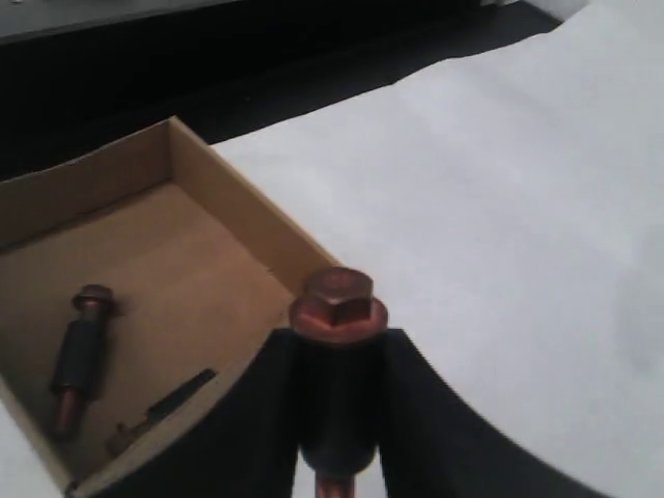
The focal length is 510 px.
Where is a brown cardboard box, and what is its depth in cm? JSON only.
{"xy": [150, 218], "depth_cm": 30.7}
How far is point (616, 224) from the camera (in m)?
0.392
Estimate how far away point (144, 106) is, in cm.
38.8
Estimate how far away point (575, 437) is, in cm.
27.3
